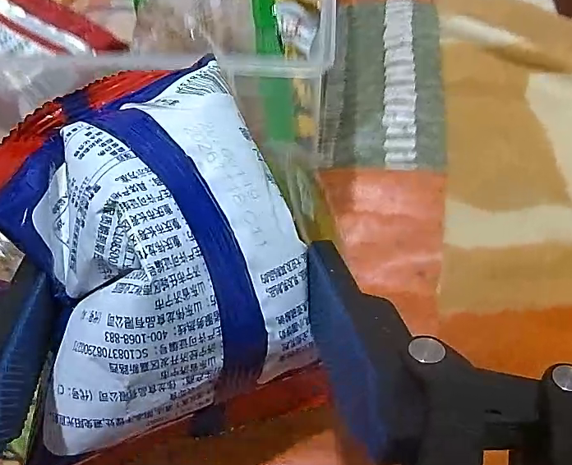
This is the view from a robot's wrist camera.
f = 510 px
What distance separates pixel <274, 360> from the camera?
11 centimeters
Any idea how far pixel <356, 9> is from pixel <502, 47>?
9 centimeters
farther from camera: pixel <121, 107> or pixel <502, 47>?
pixel <502, 47>
